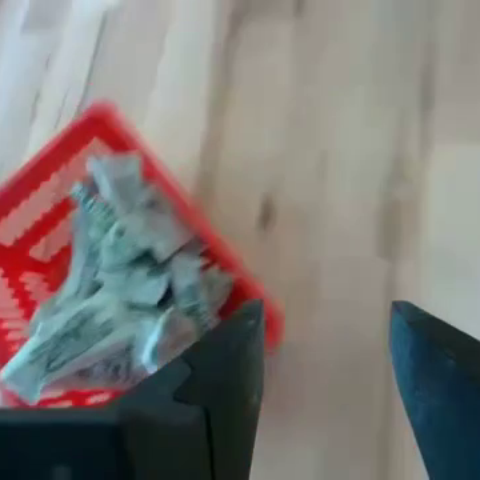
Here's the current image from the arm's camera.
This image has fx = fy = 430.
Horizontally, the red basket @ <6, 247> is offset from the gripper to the left.
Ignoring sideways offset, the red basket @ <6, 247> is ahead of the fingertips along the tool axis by 0.12 metres.
